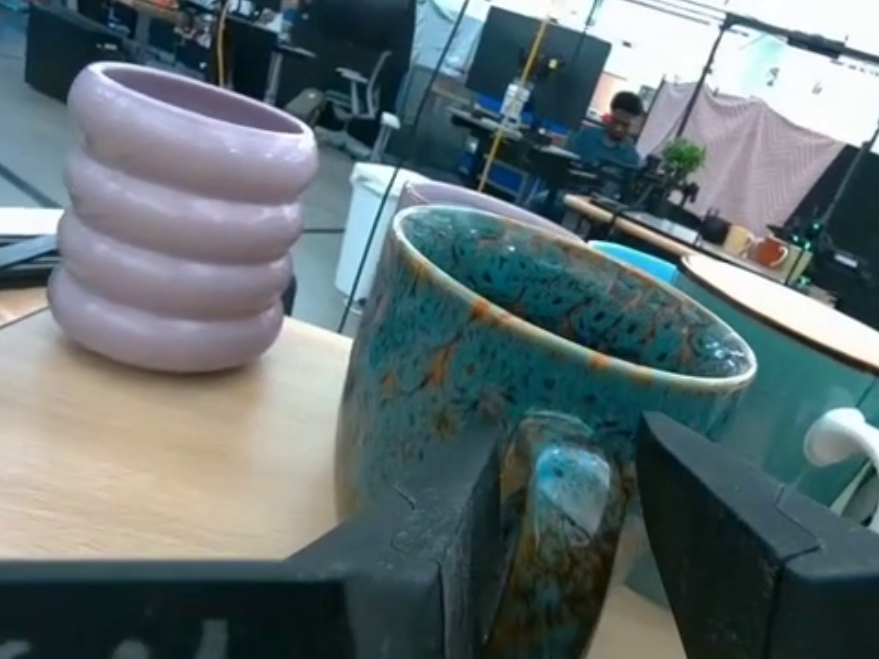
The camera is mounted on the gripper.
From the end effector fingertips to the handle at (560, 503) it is 3.1 centimeters.
